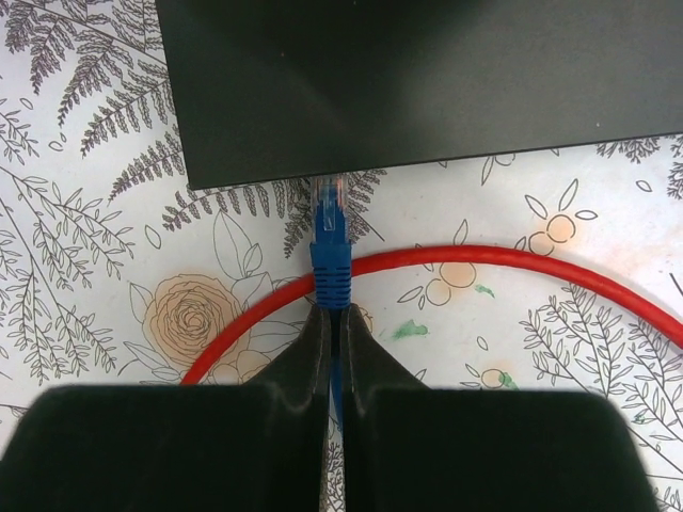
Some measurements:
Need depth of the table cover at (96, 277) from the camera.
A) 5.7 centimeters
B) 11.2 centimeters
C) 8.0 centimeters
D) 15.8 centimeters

D

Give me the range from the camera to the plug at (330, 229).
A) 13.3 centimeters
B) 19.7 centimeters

A

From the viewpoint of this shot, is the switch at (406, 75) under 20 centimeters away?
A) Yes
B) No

A

